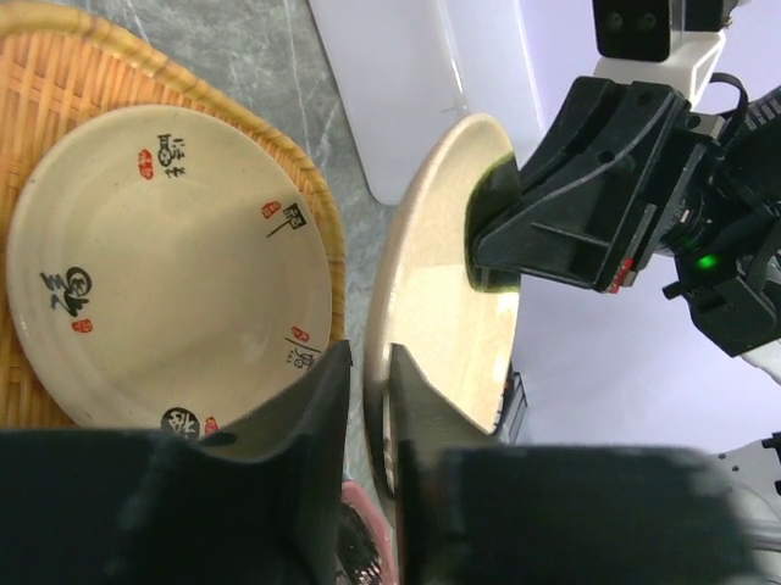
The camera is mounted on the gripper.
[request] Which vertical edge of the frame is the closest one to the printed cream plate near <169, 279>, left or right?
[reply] left
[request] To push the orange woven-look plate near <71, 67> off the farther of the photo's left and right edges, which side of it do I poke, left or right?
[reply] left
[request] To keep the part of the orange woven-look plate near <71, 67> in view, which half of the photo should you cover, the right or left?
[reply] right
